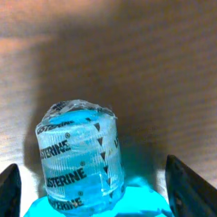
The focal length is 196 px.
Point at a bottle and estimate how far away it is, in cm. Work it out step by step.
Pixel: (92, 193)
Opposite edges: (41, 164), (120, 152)
Size in pixels = sqrt((120 - 41)**2 + (164 - 152)**2) = 80 px
Actual size ~ 3.2 cm
Distance from the camera = focal length * actual size / size in pixels = 196 * 3.2 / 80 = 7.8 cm
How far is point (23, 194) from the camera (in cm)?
11.0
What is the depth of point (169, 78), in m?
0.093
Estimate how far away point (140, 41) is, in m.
0.091
